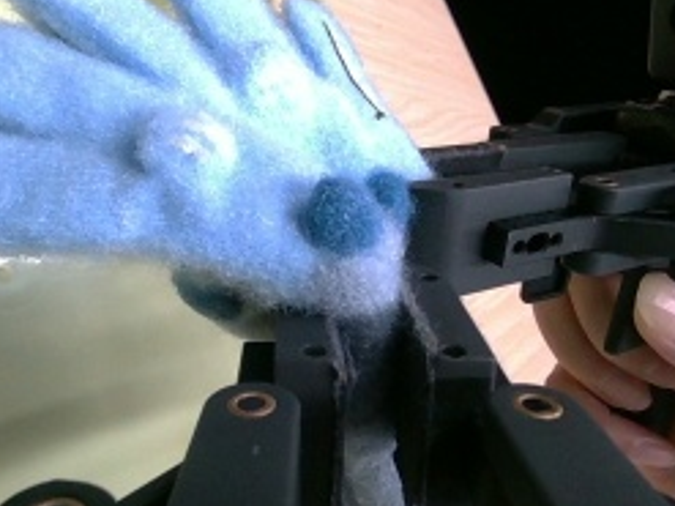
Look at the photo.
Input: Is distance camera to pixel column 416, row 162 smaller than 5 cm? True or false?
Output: false
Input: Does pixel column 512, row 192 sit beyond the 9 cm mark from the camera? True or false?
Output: true
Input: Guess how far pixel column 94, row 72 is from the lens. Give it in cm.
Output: 8.1 cm
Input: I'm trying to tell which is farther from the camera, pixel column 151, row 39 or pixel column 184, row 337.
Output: pixel column 184, row 337
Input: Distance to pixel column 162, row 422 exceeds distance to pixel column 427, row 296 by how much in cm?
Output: 10.4 cm
